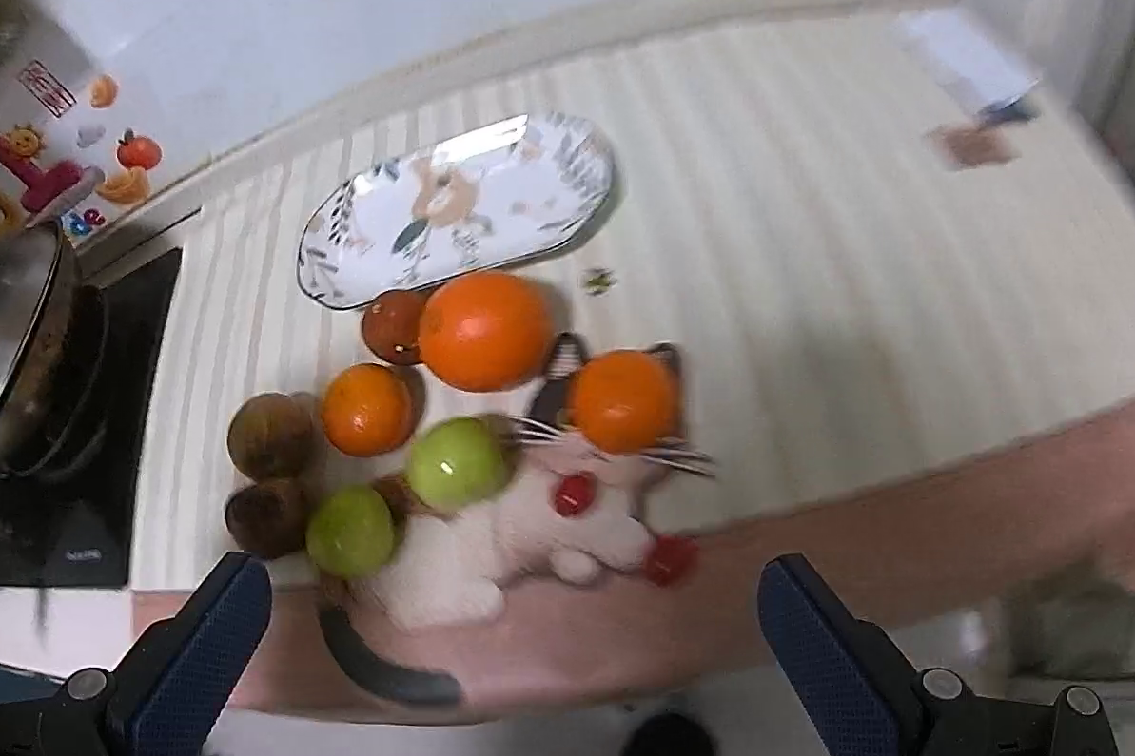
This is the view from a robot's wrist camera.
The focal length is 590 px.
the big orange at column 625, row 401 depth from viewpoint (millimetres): 332
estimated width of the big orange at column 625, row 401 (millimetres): 66
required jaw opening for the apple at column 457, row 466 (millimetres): 62
